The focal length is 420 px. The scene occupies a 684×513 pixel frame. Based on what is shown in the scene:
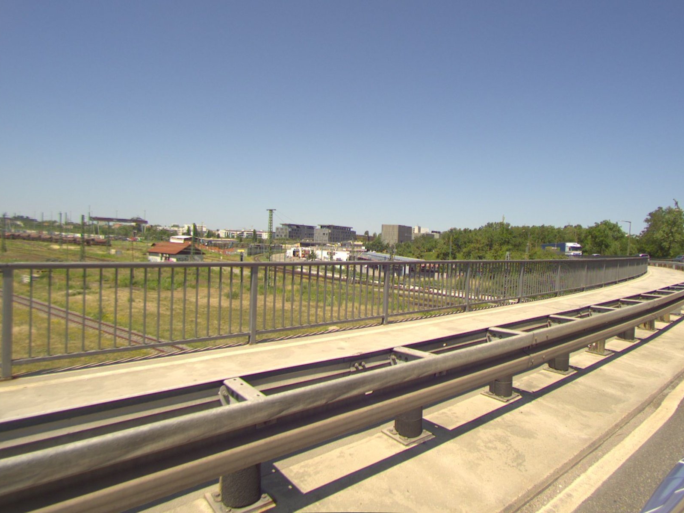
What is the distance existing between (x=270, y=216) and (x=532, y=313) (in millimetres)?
68204

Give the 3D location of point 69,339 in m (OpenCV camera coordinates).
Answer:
(-23.11, 6.79, 36.67)

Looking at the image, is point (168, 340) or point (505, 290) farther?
point (168, 340)

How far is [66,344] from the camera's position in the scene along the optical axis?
35.3 metres

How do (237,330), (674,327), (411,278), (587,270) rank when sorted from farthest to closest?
(237,330), (587,270), (674,327), (411,278)

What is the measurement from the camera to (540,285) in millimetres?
10553

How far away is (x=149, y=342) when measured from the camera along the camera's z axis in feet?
128

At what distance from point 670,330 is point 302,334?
37.3m

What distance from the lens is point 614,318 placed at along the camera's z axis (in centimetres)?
509

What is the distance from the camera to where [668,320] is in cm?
816

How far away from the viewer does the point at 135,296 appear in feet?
207

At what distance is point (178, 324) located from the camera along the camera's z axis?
145 feet

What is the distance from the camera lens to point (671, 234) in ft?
246

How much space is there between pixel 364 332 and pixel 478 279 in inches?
1436

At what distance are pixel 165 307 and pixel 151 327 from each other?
1209 cm

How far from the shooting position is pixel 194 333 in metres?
41.3

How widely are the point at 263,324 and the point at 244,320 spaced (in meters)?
2.90

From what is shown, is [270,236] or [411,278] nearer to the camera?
[411,278]

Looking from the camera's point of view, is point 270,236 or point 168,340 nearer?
point 168,340

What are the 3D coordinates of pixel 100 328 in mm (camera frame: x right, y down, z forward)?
(-24571, 7019, 43932)

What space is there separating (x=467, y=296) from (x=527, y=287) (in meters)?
2.65

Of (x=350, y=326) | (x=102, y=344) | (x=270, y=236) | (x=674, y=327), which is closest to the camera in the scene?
(x=674, y=327)

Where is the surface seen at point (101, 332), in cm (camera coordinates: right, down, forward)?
(-2225, 677, 3993)
